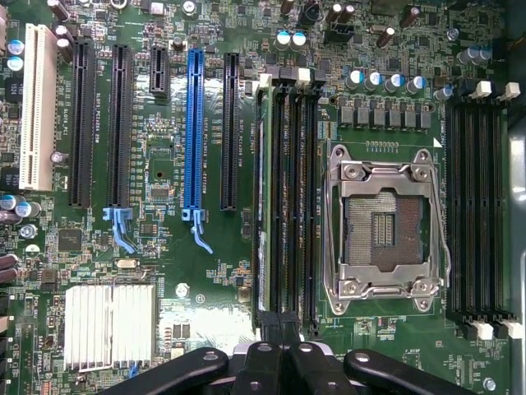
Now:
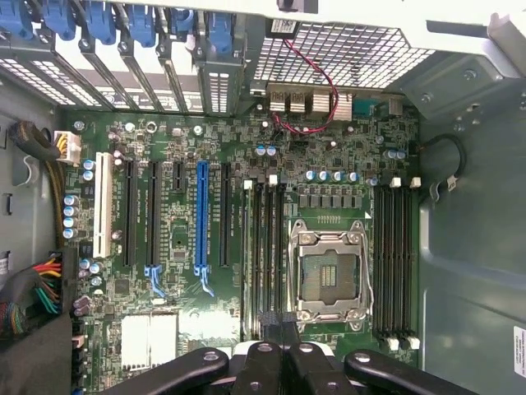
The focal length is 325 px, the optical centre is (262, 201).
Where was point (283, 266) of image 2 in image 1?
[317, 213]
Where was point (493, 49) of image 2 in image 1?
out of view
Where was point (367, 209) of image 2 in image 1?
[437, 134]
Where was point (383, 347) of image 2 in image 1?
[469, 336]
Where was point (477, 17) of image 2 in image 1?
out of view
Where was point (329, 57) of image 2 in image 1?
out of view
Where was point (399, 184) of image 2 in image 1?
[488, 91]
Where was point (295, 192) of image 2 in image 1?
[333, 105]
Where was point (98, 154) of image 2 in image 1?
[29, 26]
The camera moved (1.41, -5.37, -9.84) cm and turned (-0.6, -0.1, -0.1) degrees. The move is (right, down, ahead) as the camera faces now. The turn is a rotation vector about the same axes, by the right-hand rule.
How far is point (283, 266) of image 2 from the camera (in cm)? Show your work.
Match in image 1: (317, 213)
Lens distortion: small
With the camera's turn undone = (317, 213) rotated by (0.6, 0.1, 0.1) degrees = (318, 210)
Parallax in y = 210 − 266 = -56 px
Pixels from centre = 210 − 201 = 9 px
Depth = (focal length × move down − pixels from centre × move ahead) / parallax = (325 × (-5.37) − 9 × (-9.84)) / (-56) = (-1745.25 − (-88.56)) / (-56) = -1656.69 / (-56) = 29.6 cm
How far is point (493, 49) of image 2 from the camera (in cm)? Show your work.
Match in image 1: out of view, so can't triangulate
Depth ≈ 17.8 cm
